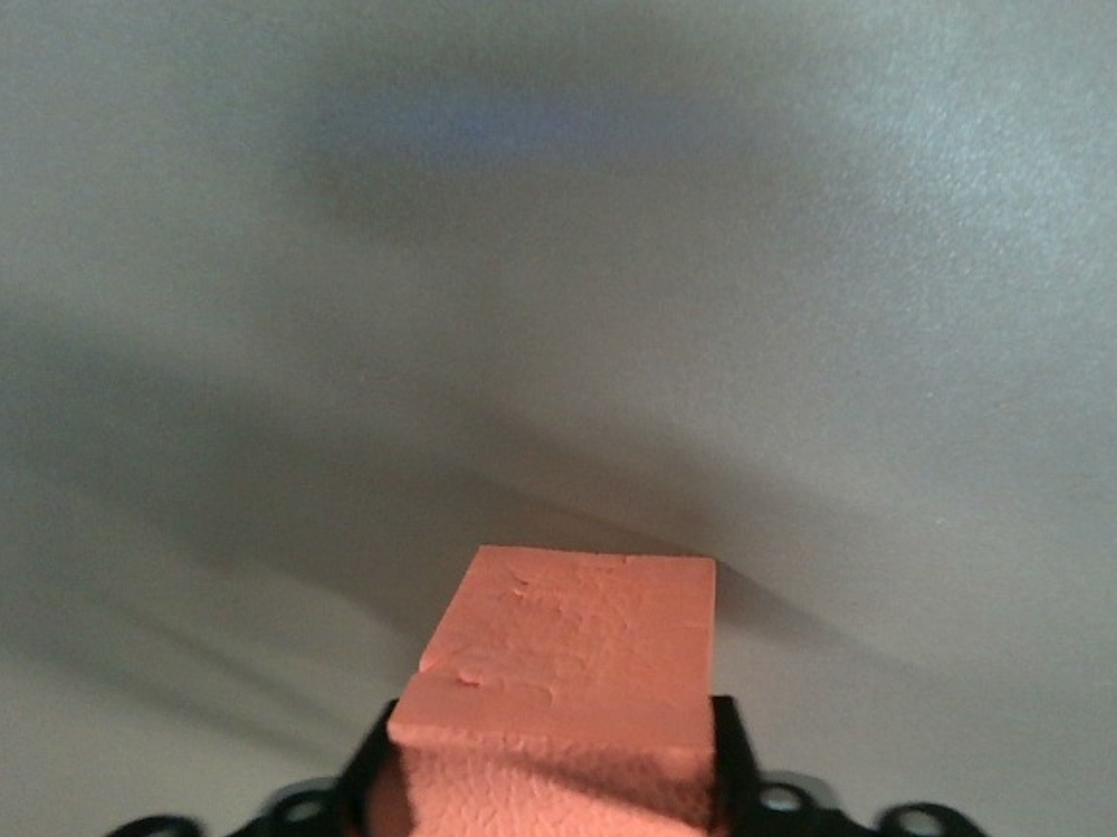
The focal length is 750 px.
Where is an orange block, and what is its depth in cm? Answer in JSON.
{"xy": [554, 722], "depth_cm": 12.9}
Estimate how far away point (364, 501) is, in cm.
18.0
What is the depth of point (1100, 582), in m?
0.164
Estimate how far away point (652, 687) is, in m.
0.137
